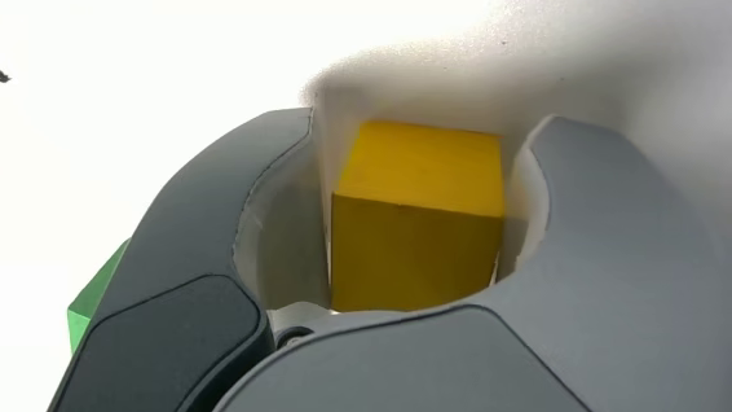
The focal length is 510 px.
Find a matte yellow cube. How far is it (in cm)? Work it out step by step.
Pixel: (418, 214)
Edges: (331, 216), (503, 216)
Size in pixels = 503 − 331 = 172 px
Real size ≈ 3.9 cm
Distance from the camera = focal length × real size / size in pixels = 510 × 3.9 / 172 = 11.6 cm
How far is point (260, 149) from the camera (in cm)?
10.2
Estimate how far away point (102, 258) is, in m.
0.22
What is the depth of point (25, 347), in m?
0.28
